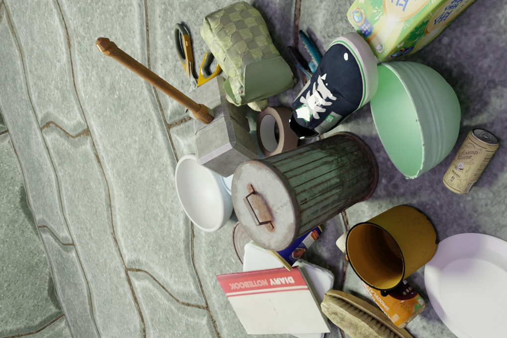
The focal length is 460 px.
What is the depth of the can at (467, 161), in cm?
57.9
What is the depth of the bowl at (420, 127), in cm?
57.6
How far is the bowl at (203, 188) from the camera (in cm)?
100.3
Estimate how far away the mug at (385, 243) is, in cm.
67.0
